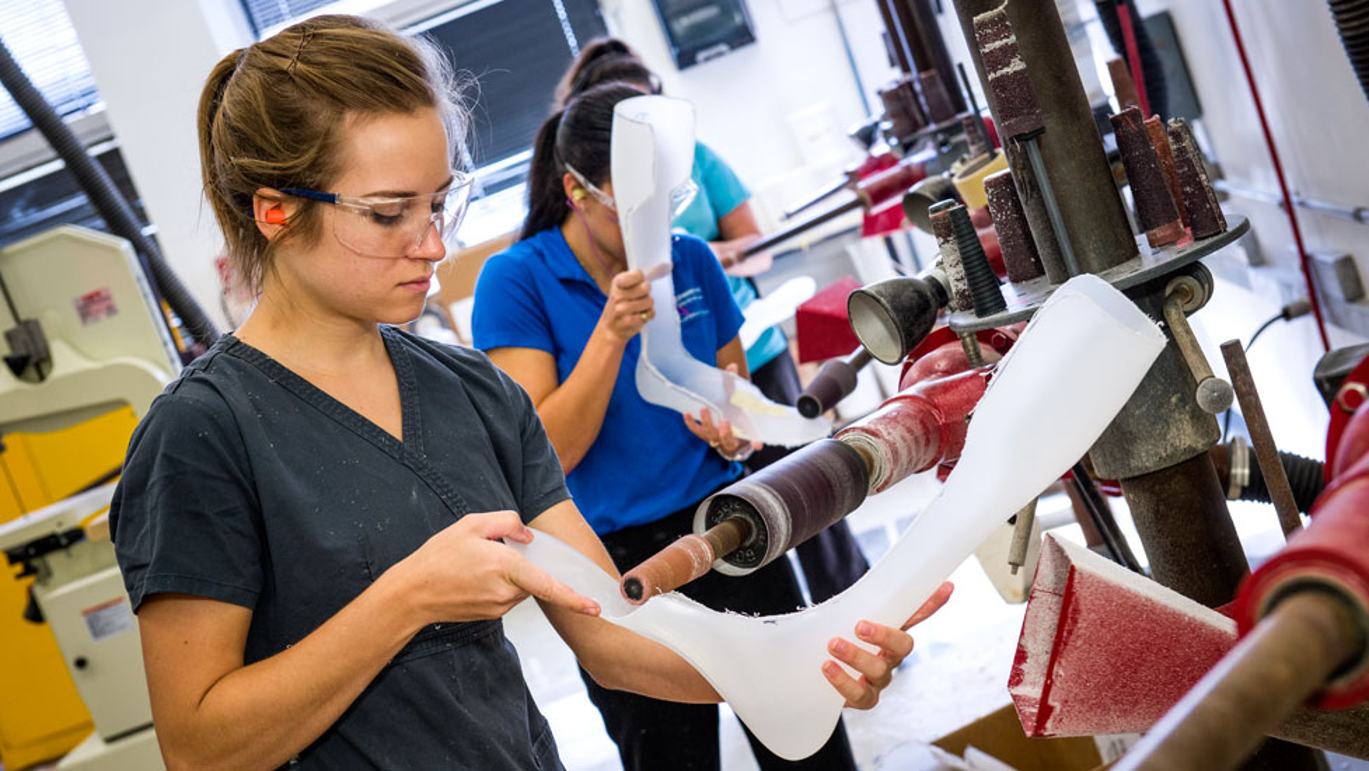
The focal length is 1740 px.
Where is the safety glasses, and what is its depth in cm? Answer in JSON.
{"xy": [394, 217], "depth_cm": 133.7}
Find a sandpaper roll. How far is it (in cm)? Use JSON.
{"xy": [788, 502], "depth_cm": 109.0}
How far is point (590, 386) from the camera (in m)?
1.933
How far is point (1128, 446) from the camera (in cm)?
114.0
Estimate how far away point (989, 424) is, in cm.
105.7
